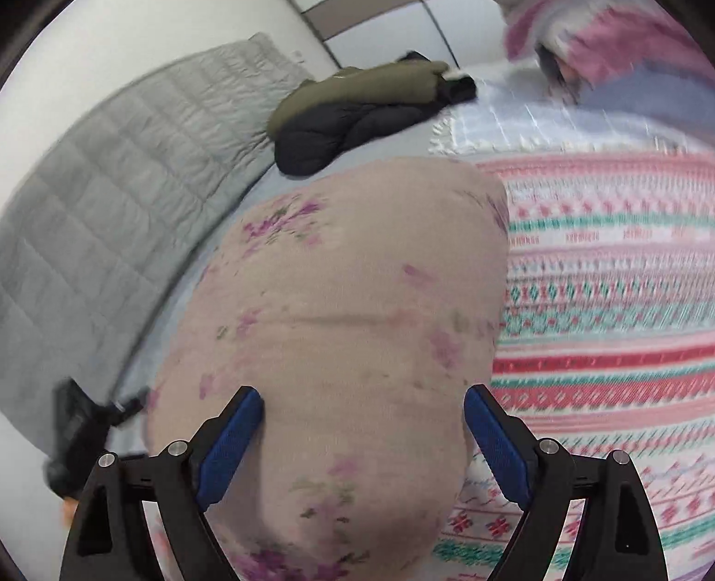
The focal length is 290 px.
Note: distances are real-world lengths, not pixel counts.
Euclidean the spot at pixel <551, 326>–the spot at pixel <250, 420>	23.2 centimeters
the spot at pixel <573, 287> ↔ the spot at pixel <576, 218> distance	10.2 centimeters
distance camera to the spot at pixel <551, 326>	20.0 centimeters
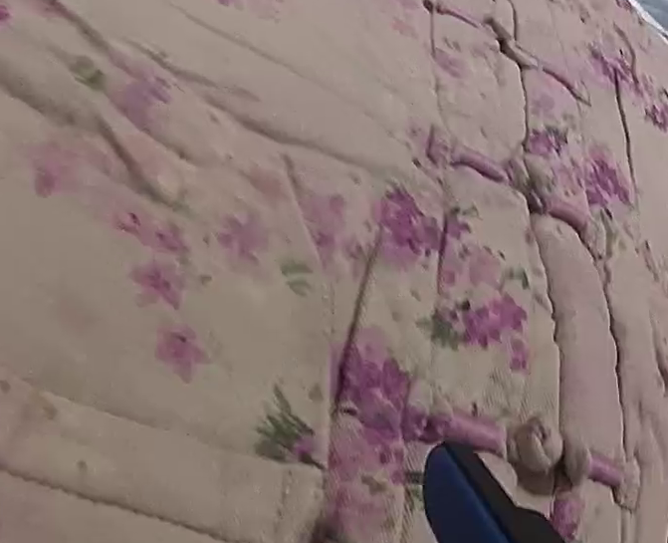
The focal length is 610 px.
Euclidean the spot at pixel <222, 57>–the spot at pixel <551, 431>	15.3 centimeters
the spot at pixel <233, 35> ↔ the spot at pixel <310, 103> distance	3.6 centimeters
distance camera to the spot at pixel <233, 35>	19.8 centimeters
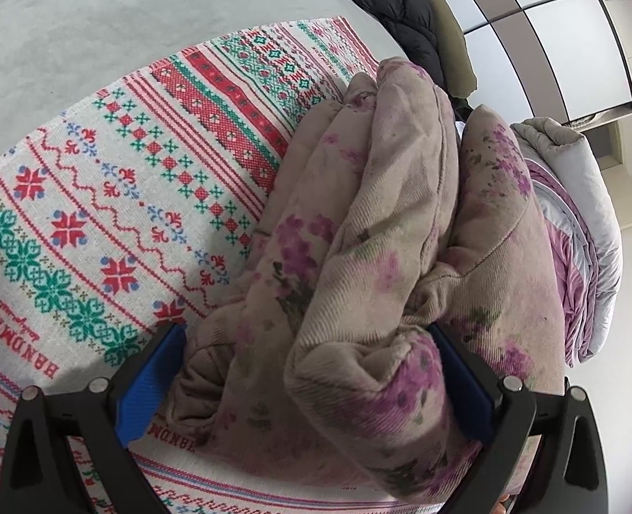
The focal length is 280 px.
Euclidean the spot at pixel <135, 51>–the spot at pixel <489, 102>	225.2 centimeters
the spot at pixel <128, 53> ↔ the spot at pixel <463, 92> distance	74.7 centimeters
distance camera to the spot at pixel <494, 75>	138.7 centimeters
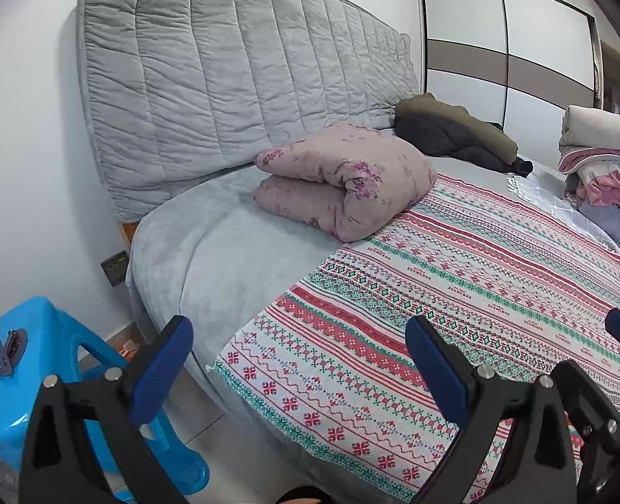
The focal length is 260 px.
Euclidean the spot at pixel <307, 400>–the spot at pixel <152, 212>	51.4 centimeters
the spot at pixel <266, 138> ↔ the spot at pixel <280, 94> distance	14.3 centimeters
distance camera to the spot at pixel <152, 212>	50.9 centimeters
